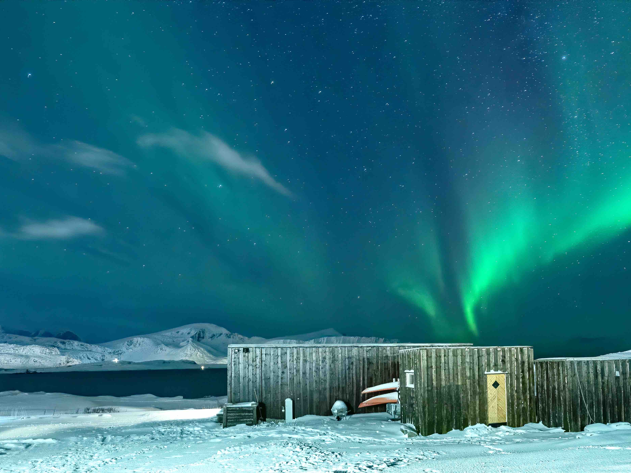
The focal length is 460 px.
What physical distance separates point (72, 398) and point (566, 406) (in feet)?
115

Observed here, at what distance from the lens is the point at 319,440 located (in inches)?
505

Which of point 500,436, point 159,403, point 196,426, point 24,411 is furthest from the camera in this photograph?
point 159,403

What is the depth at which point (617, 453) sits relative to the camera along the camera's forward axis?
33.0 ft

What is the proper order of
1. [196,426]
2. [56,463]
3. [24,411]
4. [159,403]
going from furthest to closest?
[159,403], [24,411], [196,426], [56,463]

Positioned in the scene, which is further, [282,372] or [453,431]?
[282,372]

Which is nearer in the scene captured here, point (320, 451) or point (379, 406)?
point (320, 451)

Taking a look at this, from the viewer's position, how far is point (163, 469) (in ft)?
33.2

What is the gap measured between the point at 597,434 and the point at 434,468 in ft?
22.2

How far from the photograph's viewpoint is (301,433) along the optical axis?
14032 mm

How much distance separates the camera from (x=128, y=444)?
13.2 meters

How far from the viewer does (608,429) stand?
13376 mm

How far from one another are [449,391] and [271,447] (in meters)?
5.70

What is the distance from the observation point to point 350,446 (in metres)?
11.9

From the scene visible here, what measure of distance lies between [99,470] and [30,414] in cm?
1884

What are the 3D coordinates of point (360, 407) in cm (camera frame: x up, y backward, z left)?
(-664, -1773, -174)

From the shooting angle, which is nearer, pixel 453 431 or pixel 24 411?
pixel 453 431

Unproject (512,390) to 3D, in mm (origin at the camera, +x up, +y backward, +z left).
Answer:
(-5012, -14679, -6371)

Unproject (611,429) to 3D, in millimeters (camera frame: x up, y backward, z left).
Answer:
(-5782, -13404, -8788)

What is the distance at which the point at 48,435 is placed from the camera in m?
15.4

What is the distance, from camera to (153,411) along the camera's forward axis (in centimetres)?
2493

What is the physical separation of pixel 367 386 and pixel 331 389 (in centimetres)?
150

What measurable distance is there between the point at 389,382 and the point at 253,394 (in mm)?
5286
